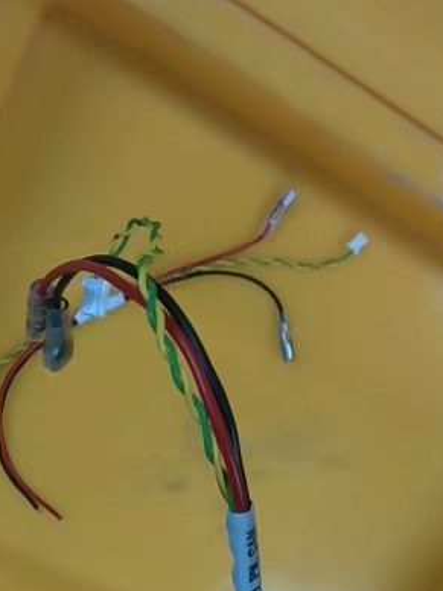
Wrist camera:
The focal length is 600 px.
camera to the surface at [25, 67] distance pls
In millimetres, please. 244mm
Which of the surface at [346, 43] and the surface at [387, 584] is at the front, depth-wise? The surface at [346, 43]
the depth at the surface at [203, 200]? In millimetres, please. 252mm
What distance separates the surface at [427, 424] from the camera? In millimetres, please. 270mm
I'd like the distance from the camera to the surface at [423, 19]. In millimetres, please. 237mm
